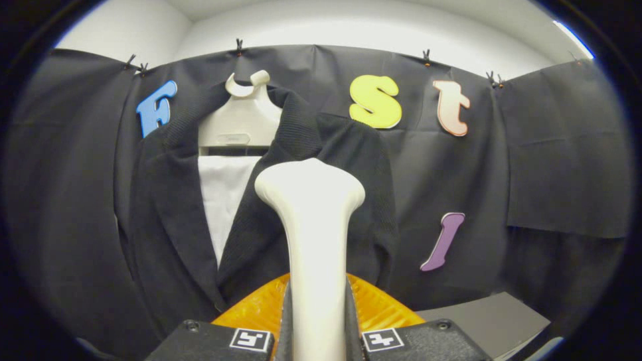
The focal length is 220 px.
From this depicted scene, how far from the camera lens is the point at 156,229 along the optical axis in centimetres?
21.9

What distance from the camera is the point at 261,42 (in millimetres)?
707

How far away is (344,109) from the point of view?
27.13 inches

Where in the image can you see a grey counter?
(481, 324)

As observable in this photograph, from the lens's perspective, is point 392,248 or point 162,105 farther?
point 162,105

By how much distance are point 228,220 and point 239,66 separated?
0.776 m

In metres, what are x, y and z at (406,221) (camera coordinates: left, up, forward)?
(-0.287, -0.156, 0.676)

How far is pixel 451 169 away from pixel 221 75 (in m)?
0.971

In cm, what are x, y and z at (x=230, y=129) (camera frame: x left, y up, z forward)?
(12.0, 7.9, 26.5)

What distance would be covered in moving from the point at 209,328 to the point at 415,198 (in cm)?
71.7

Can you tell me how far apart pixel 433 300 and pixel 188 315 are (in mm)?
963

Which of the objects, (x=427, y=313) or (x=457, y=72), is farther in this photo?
(x=457, y=72)

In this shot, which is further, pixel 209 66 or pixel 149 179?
pixel 209 66

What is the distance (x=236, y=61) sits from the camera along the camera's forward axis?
0.708 metres

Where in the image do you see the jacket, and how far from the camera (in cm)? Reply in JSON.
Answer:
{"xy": [169, 225], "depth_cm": 21.3}

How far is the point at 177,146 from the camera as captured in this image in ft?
0.760

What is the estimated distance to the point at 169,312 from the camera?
20.7 cm

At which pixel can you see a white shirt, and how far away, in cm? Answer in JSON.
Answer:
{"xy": [224, 195], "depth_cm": 24.2}

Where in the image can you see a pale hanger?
(239, 121)

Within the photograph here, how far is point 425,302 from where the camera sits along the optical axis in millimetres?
734

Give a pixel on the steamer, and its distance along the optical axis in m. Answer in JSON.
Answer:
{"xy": [314, 259], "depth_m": 0.117}

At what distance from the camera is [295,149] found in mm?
239
